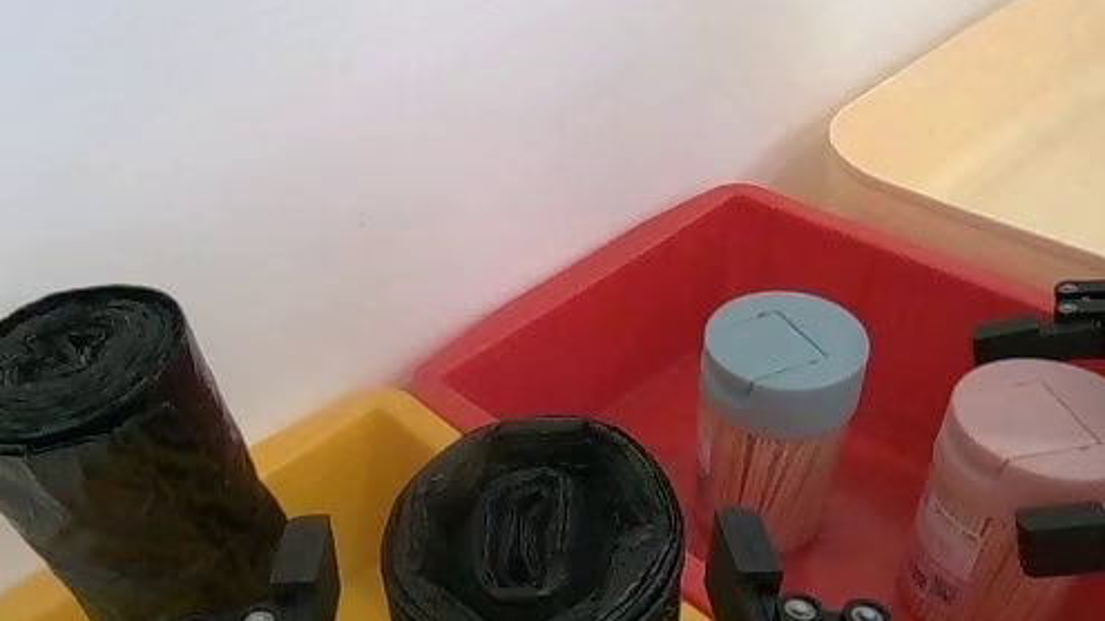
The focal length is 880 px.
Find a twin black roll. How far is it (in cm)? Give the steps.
Pixel: (85, 416)
Edge pixels: (42, 555), (225, 405)
Apparent size = sqrt((225 - 42)**2 + (555 - 405)**2) = 237 px
Actual size ~ 4.3 cm
Depth = focal length * actual size / apparent size = 880 * 4.3 / 237 = 16.0 cm
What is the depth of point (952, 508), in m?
0.245
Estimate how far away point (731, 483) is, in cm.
28.6
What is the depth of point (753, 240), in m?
0.359
